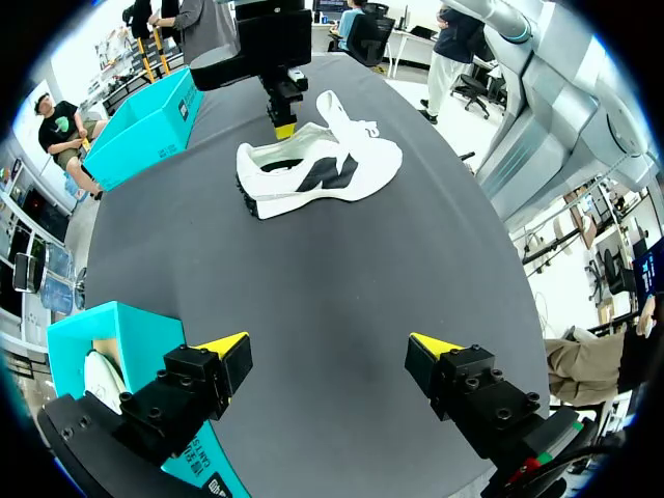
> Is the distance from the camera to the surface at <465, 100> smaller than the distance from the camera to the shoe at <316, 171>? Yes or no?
no
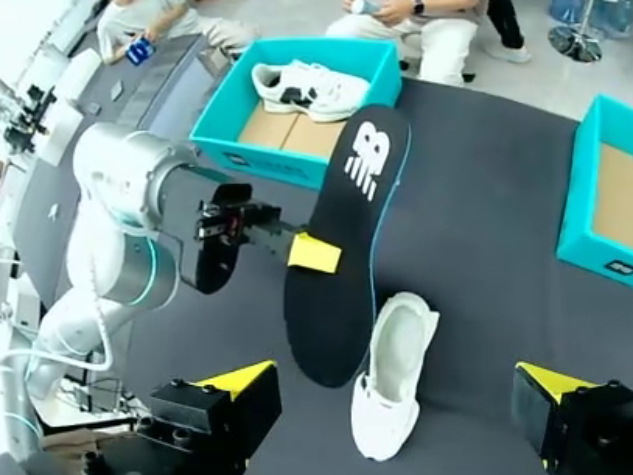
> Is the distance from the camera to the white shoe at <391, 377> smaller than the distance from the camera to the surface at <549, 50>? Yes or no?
yes
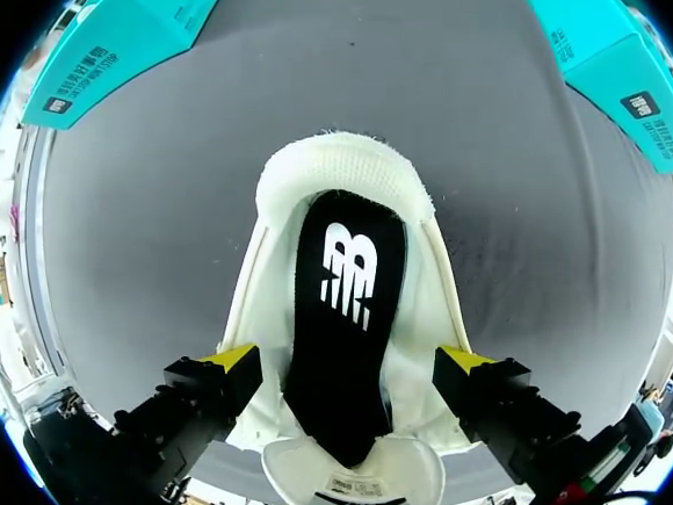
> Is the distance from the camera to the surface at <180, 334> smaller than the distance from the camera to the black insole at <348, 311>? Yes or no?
no
